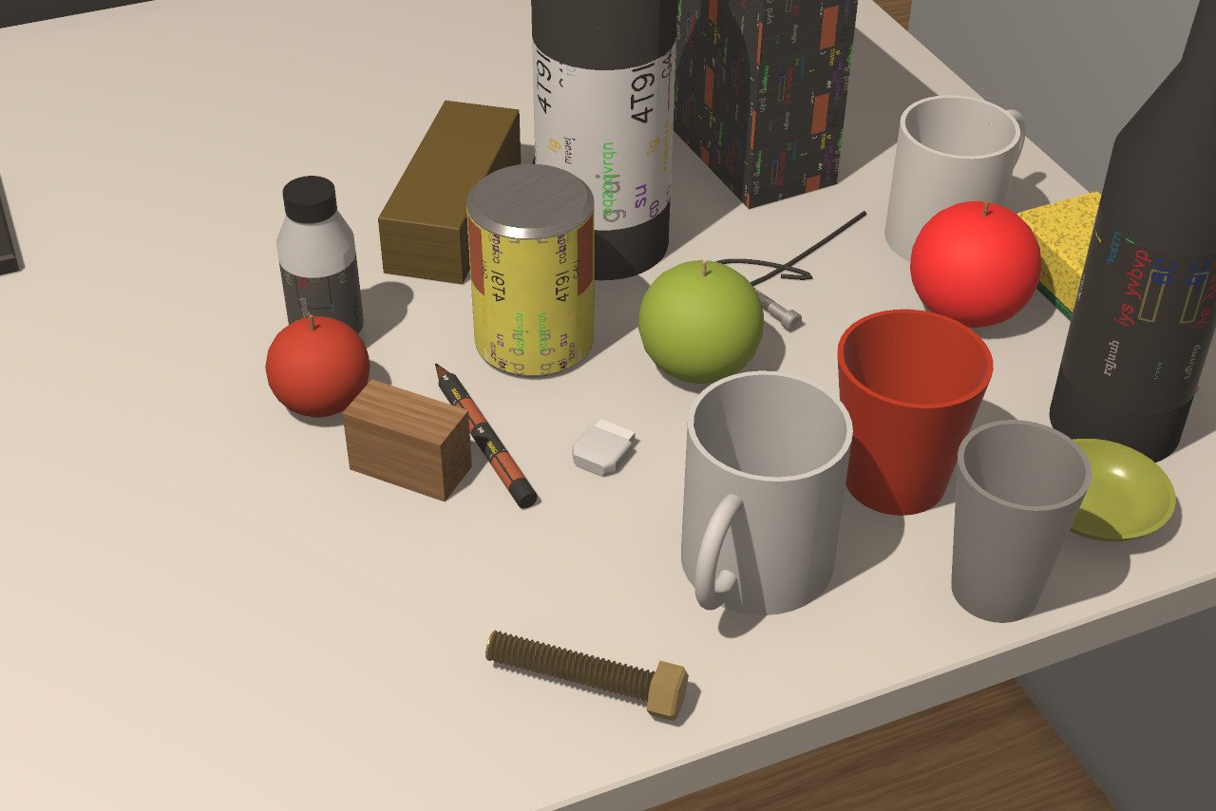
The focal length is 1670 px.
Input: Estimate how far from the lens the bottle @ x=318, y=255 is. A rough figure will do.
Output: Somewhere near 97 cm.
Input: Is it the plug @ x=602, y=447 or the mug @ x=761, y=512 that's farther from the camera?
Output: Farther: the plug
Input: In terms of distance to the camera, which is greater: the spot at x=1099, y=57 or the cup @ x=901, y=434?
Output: The spot at x=1099, y=57 is deeper.
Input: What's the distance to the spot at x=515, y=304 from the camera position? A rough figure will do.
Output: It's roughly 97 cm from the lens.
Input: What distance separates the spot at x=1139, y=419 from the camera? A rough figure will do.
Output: It's 93 cm away.
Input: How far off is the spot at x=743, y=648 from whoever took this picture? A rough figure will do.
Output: Roughly 86 cm.
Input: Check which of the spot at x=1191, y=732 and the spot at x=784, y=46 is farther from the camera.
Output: Farther: the spot at x=1191, y=732
